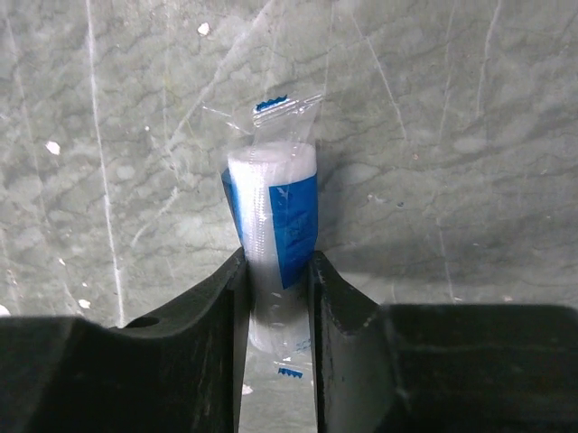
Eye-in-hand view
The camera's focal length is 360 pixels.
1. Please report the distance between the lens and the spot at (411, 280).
Measured from the camera, the spot at (411, 280) is 5.7 inches away.
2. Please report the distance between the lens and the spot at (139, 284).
Measured from the camera, the spot at (139, 284) is 7.4 inches away.
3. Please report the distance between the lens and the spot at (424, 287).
Measured from the camera, the spot at (424, 287) is 5.7 inches away.
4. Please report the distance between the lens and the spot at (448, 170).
Measured from the camera, the spot at (448, 170) is 4.8 inches away.
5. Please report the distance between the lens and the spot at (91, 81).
Measured from the camera, the spot at (91, 81) is 5.8 inches away.
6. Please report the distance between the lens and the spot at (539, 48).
Measured from the camera, the spot at (539, 48) is 4.0 inches away.
